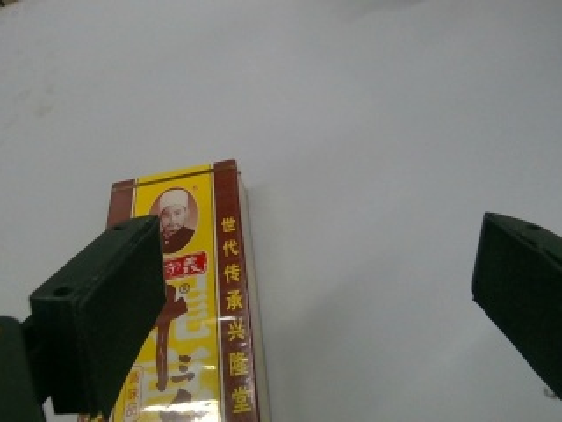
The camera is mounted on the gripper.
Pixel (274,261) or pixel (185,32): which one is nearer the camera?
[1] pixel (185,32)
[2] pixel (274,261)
[2]
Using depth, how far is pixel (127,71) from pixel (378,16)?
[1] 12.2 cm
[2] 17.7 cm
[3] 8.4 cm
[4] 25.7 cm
[2]
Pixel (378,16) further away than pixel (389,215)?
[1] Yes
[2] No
[1]
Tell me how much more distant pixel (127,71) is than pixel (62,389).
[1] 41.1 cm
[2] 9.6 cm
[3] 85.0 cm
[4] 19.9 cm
[4]
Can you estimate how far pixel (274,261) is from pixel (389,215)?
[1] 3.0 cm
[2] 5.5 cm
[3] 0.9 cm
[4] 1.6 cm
[2]
